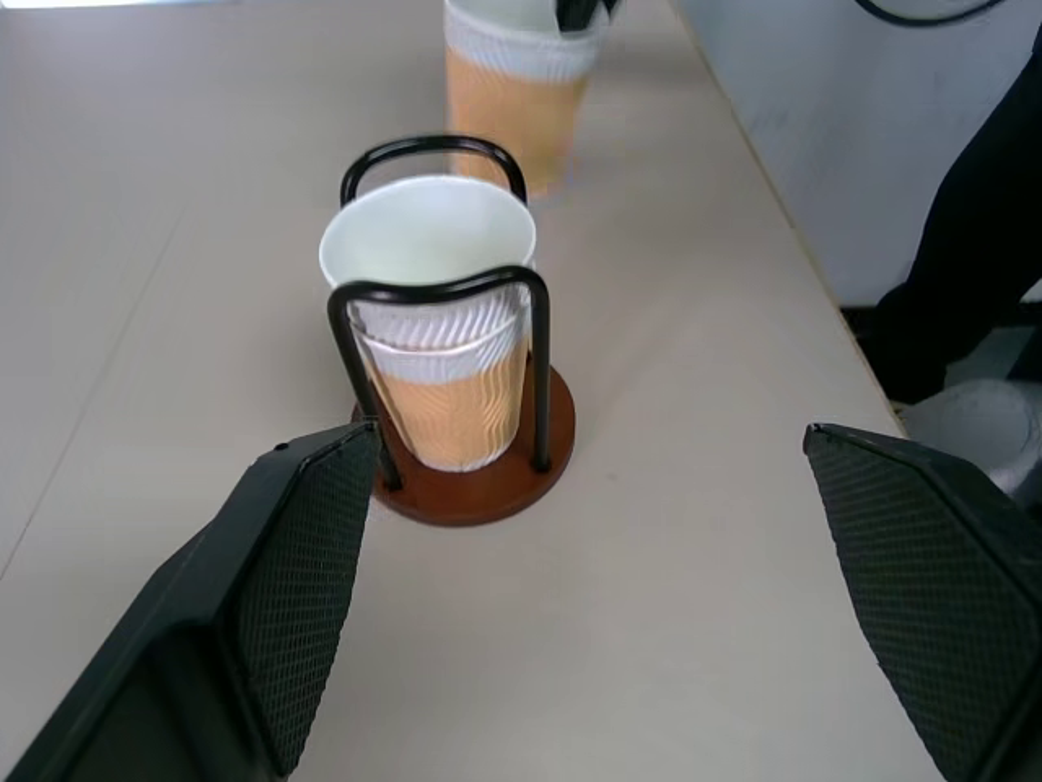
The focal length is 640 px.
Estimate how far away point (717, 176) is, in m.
0.42
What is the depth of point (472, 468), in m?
0.27
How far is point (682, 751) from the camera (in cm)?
21.3
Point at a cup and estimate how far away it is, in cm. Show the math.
Position in the image: (515, 72)
Endpoints: (448, 96), (582, 96)
Size in pixels = 582 - 448 = 134 px
Actual size ≈ 6.8 cm
Depth = focal length * actual size / size in pixels = 640 * 6.8 / 134 = 32.5 cm
